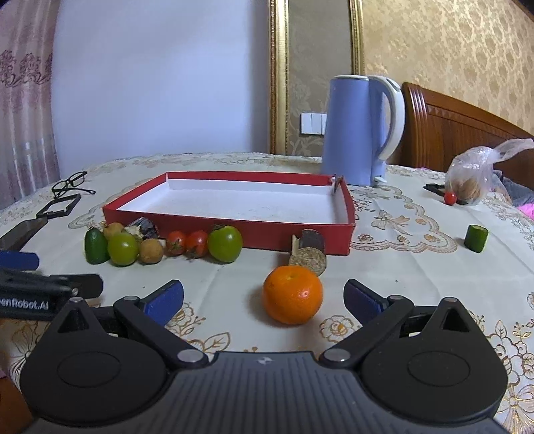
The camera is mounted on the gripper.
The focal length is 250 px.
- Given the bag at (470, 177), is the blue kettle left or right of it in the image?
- Left
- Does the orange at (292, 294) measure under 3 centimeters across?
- No
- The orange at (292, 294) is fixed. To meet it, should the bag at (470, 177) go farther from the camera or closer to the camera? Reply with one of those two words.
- Closer
